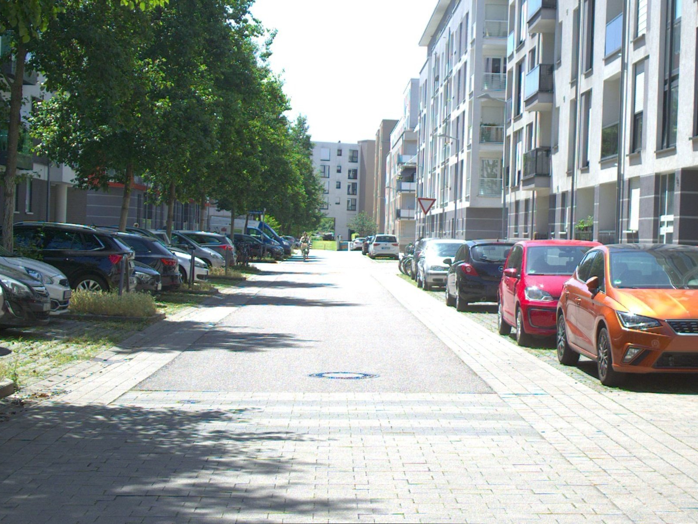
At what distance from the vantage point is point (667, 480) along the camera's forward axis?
374 inches

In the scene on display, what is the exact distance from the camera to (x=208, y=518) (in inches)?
327

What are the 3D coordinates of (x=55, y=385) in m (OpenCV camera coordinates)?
(-2.95, 1.24, 15.06)

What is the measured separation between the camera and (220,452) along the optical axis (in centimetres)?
1052

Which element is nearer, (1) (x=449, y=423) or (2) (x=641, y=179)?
(1) (x=449, y=423)

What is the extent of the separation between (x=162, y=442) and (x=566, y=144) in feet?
133

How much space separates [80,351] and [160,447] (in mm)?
8793

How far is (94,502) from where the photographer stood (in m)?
8.63

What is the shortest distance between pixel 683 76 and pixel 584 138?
44.5 feet

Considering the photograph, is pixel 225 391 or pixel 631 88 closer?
pixel 225 391

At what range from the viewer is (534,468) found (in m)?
10.0

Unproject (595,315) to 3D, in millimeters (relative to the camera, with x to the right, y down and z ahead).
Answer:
(2700, 577, 16359)

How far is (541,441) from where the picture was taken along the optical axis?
11.3 m

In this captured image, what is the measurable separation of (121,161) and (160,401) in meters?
26.9

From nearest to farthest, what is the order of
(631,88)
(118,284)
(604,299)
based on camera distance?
(604,299)
(118,284)
(631,88)

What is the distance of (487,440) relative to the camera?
11.4 m

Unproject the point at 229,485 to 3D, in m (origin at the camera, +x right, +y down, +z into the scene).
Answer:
(-0.73, 1.34, 9.07)

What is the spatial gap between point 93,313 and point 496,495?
54.4ft

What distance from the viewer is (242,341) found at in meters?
21.4

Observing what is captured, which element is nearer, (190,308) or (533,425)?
(533,425)

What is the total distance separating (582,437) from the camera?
11.6 meters

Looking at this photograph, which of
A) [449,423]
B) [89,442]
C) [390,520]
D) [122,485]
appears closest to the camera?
[390,520]

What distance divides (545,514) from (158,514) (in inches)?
84.9
